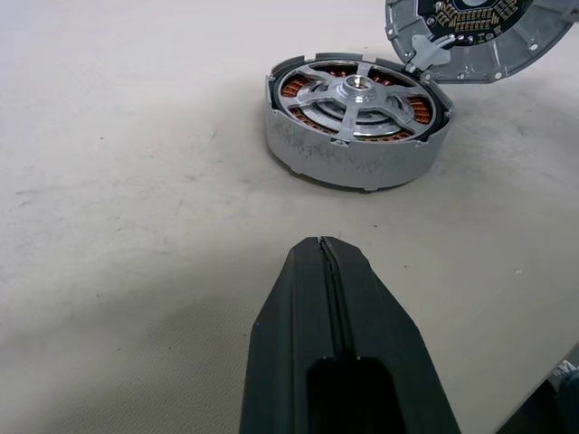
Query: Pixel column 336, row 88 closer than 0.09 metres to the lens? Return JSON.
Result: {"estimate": false}
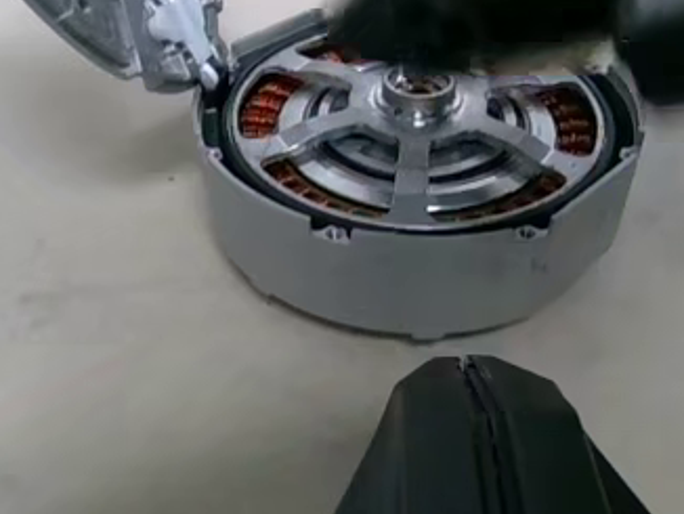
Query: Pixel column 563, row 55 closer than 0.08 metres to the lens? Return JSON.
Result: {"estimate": false}
